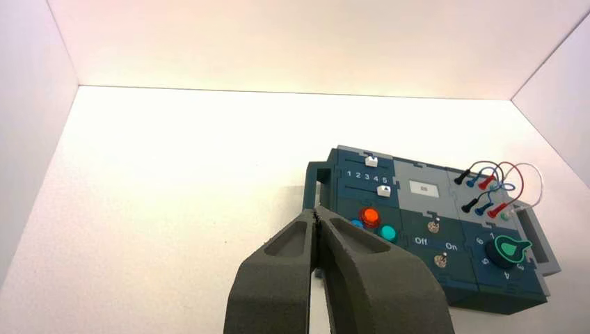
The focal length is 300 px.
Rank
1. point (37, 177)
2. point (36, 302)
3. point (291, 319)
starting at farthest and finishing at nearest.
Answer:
1. point (37, 177)
2. point (36, 302)
3. point (291, 319)

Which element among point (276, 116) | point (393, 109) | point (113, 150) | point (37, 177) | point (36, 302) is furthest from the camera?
point (393, 109)

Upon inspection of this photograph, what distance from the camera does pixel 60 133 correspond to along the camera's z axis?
1.773 feet

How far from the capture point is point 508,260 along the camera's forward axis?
0.416 metres

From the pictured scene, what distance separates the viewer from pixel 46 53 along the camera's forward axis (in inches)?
20.00

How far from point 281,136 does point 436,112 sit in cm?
43.0

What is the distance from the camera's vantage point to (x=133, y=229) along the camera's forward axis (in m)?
0.460

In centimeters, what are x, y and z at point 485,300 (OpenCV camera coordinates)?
(27.4, 19.0, 42.8)

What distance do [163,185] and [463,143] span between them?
0.669 metres

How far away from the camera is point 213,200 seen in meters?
0.515

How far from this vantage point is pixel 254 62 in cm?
65.9

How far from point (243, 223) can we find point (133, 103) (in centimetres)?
36.0

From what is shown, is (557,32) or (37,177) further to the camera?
(557,32)

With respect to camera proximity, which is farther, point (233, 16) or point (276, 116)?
point (276, 116)

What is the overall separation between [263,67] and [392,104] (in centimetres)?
33.8

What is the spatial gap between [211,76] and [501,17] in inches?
25.94

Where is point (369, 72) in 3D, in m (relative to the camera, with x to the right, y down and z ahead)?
(0.182, -0.233, 0.726)

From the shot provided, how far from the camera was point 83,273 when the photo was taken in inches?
16.17

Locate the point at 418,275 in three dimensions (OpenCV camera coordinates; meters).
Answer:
(0.031, 0.027, 0.075)

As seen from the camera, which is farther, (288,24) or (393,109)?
(393,109)

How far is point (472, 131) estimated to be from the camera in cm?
75.8

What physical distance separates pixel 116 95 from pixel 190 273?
424 mm

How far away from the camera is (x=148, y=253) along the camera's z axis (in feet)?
1.452
